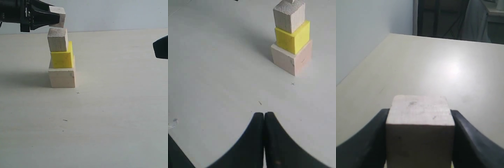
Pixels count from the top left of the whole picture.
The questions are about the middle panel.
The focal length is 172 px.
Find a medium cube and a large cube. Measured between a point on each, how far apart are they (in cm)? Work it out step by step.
Medium cube: at (289, 16), depth ≈ 35.5 cm
Large cube: at (292, 57), depth ≈ 43.8 cm
Gap in the image plane ≈ 7.8 cm
Depth gap = 43.8 − 35.5 = 8.3 cm
Distance = √(gap in the image plane² + depth gap²) = √(7.8² + 8.3²) = 11.4 cm
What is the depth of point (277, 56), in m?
0.49
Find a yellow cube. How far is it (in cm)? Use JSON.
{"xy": [293, 38], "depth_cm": 39.3}
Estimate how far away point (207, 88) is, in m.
0.54
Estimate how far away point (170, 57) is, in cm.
65.2
